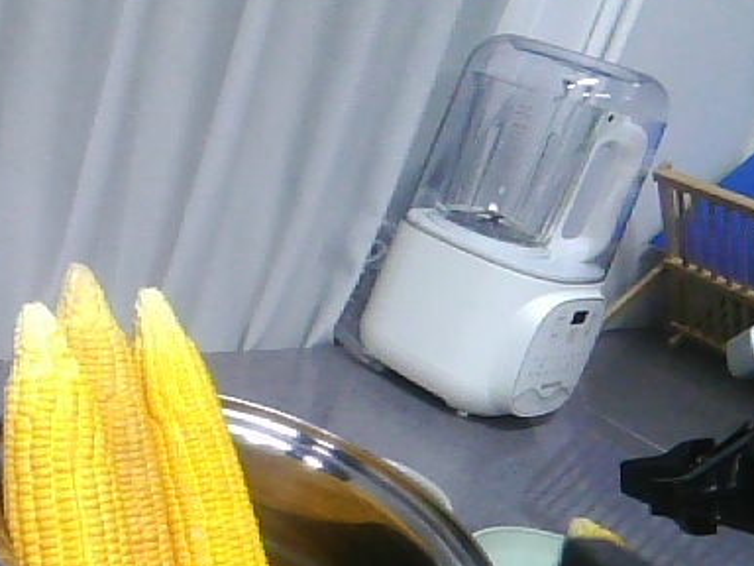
Someone facing the camera is told to glance toward the shallow pale round plate @ (521, 553). With 12 o'clock straight ahead, should they glance nearer 9 o'clock or 3 o'clock?
9 o'clock.
With the camera held level facing south, which way from centre lies the shallow pale round plate @ (521, 553), east or west?
West.
